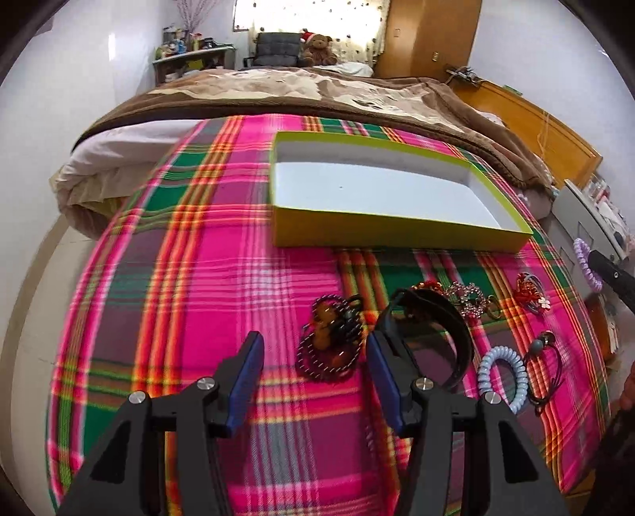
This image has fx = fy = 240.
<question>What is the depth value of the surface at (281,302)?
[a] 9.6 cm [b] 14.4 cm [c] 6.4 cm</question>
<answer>[b]</answer>
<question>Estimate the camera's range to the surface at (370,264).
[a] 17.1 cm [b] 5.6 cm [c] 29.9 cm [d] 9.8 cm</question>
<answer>[a]</answer>
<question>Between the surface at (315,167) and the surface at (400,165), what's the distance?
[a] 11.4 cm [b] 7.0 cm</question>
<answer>[a]</answer>
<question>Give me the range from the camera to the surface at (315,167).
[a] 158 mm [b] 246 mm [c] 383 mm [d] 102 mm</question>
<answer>[b]</answer>
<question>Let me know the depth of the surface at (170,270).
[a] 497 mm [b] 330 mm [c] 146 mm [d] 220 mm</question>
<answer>[c]</answer>
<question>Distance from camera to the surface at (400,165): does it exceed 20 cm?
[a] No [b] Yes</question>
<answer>[b]</answer>
